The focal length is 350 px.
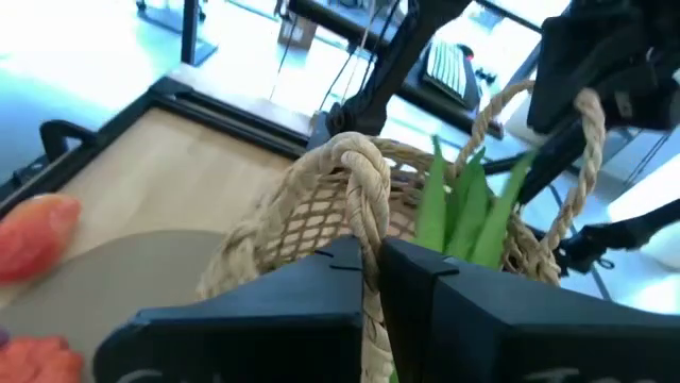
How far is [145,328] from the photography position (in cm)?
3.7

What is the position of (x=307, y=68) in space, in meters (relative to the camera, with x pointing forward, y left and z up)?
(2.486, 0.255, 0.910)

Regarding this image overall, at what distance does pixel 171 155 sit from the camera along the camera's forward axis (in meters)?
0.585

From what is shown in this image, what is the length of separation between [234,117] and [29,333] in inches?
17.91

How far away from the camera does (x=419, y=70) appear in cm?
105.4

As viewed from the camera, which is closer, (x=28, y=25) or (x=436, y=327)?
(x=436, y=327)

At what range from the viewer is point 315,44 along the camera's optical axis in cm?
285.8

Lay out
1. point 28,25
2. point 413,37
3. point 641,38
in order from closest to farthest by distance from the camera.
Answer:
point 641,38 < point 413,37 < point 28,25

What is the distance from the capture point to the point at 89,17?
2.121 meters

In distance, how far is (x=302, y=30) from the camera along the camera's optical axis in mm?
2692

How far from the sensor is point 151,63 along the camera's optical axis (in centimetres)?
204.8

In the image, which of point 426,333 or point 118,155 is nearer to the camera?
point 426,333

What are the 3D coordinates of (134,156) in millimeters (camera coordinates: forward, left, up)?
(554, 338, 61)

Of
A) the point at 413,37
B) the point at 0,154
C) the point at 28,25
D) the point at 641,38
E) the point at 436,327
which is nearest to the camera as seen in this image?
the point at 436,327

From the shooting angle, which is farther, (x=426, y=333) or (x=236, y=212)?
(x=236, y=212)

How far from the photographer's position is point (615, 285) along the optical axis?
221.2 centimetres

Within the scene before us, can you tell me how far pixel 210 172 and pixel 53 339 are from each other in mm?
321

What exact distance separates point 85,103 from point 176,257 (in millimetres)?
1625

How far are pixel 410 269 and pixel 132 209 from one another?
52.3 cm

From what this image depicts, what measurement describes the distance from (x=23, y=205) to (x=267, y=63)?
2.125 metres

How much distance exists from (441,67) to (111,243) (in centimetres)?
99.6

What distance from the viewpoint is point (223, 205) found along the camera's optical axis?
21.88 inches

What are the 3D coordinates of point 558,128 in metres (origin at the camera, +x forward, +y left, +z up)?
(0.250, -0.158, 0.049)
